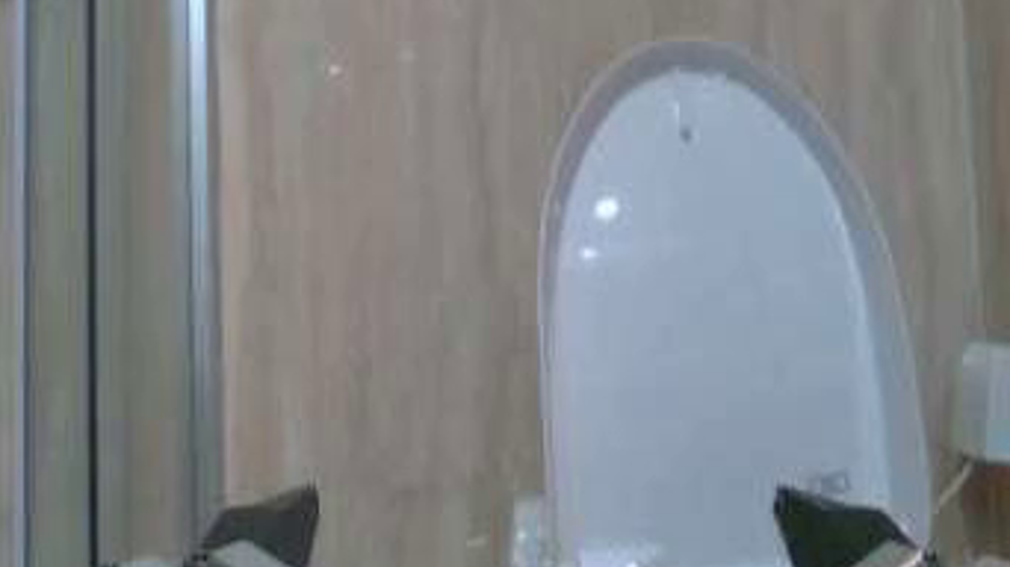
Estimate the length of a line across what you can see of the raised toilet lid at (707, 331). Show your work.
Real span ≈ 38.6 cm
Edge pixels: (538, 342), (901, 320)
Span in pixels = sqrt((901 - 538)^2 + (342 - 320)^2) = 364 px
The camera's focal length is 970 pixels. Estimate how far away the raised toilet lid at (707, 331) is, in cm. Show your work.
Distance from the camera = focal length * real span / span in pixels = 970 * 38.6 / 364 = 102.9 cm
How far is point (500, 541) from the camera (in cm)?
125.7
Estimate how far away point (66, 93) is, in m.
0.888
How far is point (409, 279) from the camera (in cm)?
128.3
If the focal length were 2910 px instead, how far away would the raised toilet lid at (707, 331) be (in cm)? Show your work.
Distance from the camera = focal length * real span / span in pixels = 2910 * 38.6 / 364 = 308.6 cm
